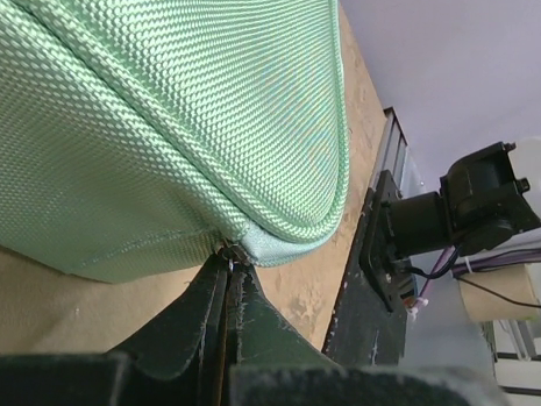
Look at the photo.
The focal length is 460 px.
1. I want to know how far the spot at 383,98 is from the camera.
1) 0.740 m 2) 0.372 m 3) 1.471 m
1)
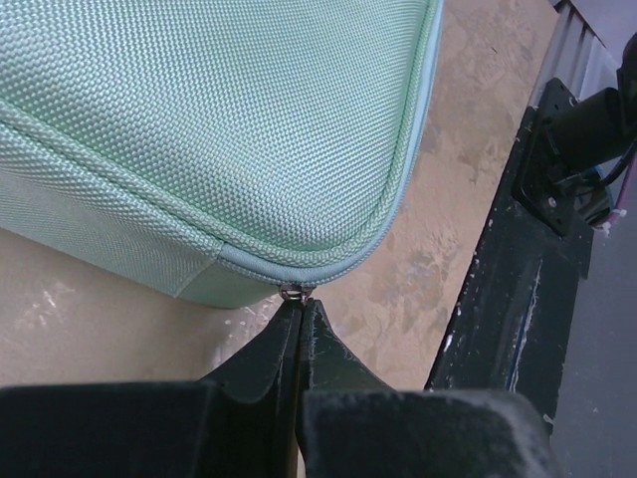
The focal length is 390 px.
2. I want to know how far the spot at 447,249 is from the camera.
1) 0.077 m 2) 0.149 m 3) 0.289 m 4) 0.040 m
3)
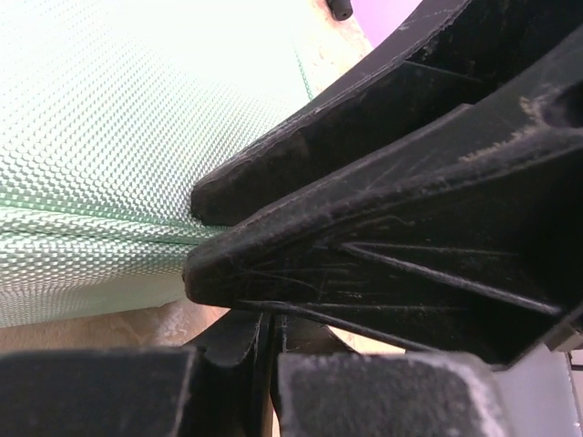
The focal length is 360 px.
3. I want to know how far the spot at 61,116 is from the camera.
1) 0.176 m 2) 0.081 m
2)
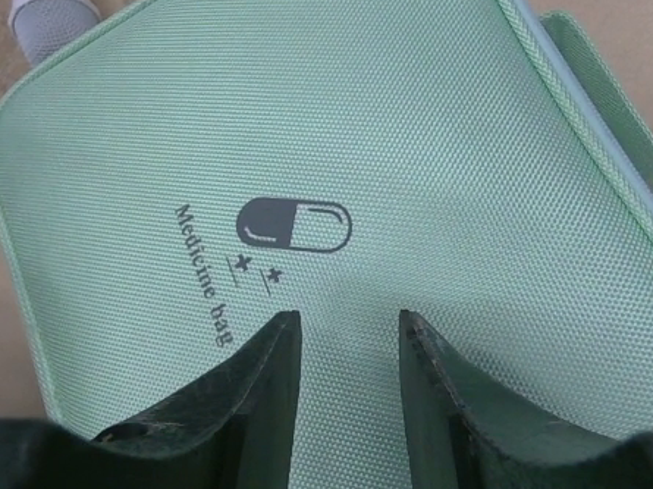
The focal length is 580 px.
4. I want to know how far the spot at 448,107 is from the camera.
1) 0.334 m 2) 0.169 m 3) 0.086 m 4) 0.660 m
2)
